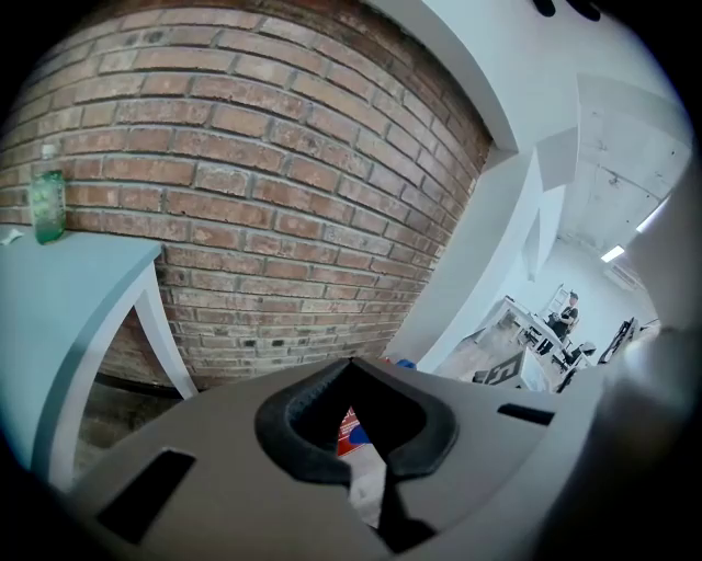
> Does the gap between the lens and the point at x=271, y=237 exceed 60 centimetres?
No
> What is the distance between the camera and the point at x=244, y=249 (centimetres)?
34.1 centimetres
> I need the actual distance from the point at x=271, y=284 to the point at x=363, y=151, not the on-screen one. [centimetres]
40.7 centimetres
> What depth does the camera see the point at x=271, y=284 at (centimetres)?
41.8 centimetres
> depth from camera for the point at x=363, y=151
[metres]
0.336 metres
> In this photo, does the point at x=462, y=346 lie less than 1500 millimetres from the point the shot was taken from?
No
